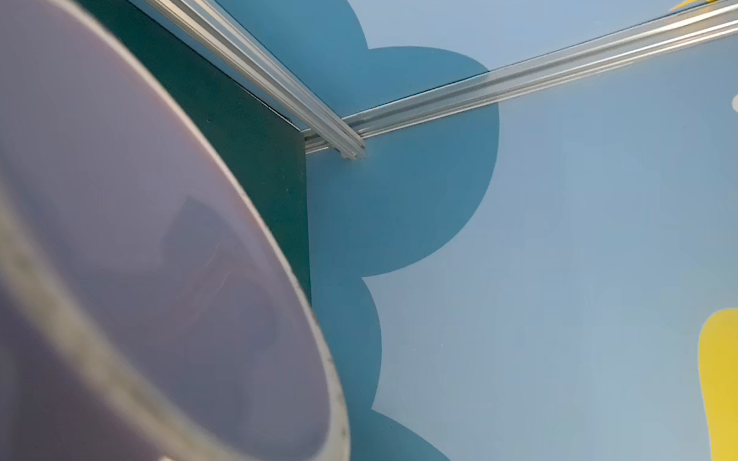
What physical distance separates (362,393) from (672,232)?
485mm

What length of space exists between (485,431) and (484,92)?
48.0 centimetres

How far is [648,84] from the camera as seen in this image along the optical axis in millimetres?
645

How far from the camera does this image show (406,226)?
2.376 feet

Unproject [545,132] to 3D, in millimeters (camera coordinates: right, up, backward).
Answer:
(248, 133, -677)

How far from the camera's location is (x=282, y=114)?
68.8 cm

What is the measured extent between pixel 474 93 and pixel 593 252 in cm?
27.3

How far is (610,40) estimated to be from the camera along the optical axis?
628 mm

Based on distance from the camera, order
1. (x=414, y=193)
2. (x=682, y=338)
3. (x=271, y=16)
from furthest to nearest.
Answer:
(x=414, y=193) > (x=682, y=338) > (x=271, y=16)

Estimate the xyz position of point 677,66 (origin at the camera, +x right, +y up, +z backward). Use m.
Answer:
(0.387, 0.198, -0.637)

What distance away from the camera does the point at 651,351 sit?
61.0 centimetres

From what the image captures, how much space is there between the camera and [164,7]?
1.167 feet

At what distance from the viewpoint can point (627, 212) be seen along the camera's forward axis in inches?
25.02

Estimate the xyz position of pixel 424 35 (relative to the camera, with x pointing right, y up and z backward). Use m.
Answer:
(0.063, 0.234, -0.563)

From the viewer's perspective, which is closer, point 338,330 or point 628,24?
point 628,24

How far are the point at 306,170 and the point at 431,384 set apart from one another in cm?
42.1

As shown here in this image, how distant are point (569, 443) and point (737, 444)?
0.553ft

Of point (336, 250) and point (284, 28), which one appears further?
point (336, 250)

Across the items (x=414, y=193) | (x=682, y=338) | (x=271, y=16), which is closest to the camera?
(x=271, y=16)

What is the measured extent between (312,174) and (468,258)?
0.32 m

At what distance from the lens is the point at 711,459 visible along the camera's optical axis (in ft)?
1.90

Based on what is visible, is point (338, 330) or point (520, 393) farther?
point (338, 330)

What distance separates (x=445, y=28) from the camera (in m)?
0.56
